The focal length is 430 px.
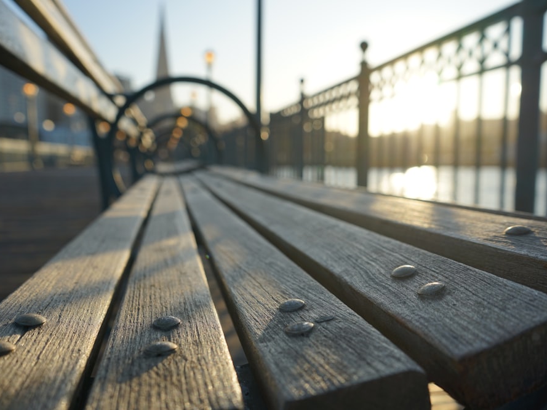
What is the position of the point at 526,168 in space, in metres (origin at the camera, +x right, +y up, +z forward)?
(1.36, 0.20, 2.33)

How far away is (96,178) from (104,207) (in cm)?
1027

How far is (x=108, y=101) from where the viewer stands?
389 cm

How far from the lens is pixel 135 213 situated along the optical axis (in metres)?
1.99

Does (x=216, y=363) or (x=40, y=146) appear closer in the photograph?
(x=216, y=363)

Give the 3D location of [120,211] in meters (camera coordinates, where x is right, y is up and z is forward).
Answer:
(-0.73, -0.03, 2.06)

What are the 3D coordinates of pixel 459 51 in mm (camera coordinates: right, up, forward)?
(1171, 966, 2720)

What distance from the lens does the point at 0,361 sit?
23.1 inches

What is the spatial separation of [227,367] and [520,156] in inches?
91.2

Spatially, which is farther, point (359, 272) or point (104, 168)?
point (104, 168)

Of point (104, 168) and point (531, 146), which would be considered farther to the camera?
point (104, 168)

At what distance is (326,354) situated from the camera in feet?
1.87

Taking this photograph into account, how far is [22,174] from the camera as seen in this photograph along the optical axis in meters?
15.3

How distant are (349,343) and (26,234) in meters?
4.40

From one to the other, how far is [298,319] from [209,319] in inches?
5.8

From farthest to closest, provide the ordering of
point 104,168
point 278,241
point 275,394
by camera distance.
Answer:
point 104,168, point 278,241, point 275,394

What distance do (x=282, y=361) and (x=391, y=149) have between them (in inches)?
136

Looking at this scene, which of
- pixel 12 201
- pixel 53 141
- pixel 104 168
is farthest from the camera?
pixel 53 141

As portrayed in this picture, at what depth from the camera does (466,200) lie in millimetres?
9448

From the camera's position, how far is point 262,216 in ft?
5.29

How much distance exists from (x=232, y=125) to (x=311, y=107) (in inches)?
279

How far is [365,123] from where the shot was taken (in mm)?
3927

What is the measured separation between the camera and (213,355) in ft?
1.95
